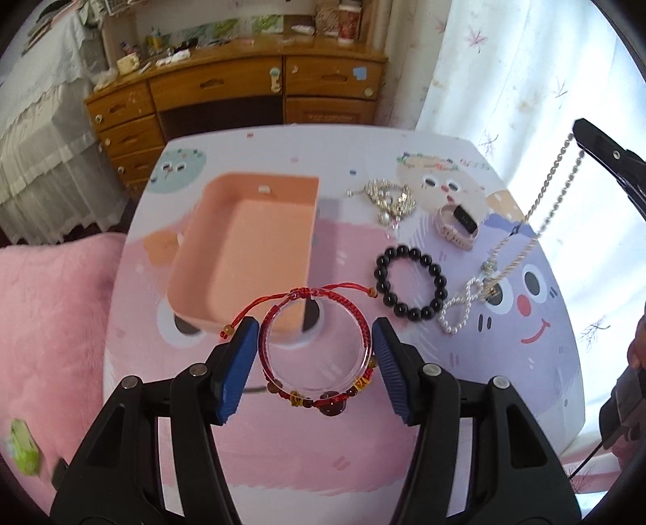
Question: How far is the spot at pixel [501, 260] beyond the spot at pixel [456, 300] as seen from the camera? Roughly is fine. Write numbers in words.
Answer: four centimetres

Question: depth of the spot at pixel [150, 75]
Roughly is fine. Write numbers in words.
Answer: fifty-four centimetres

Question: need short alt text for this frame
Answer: Gripper over a cartoon-print table with assorted jewelry and a peach tray, with a wooden desk behind.

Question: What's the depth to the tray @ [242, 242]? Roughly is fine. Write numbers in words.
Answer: twenty-eight centimetres

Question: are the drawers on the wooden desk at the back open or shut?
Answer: The desk drawers are shut.

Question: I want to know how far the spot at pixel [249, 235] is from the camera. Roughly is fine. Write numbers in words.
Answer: twenty-eight centimetres

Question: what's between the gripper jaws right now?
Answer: a red bracelet with beads

